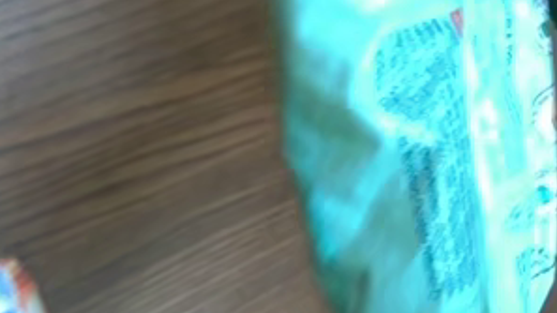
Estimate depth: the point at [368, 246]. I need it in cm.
8.7 centimetres.
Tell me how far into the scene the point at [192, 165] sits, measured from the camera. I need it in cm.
The camera is 33.0 centimetres from the point at [192, 165].
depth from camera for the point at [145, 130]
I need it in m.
It's 0.318 metres away.
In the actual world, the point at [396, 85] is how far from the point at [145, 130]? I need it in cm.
24.7 centimetres
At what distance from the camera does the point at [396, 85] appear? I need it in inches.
Around 3.3 inches.
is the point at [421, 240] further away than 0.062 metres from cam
Yep
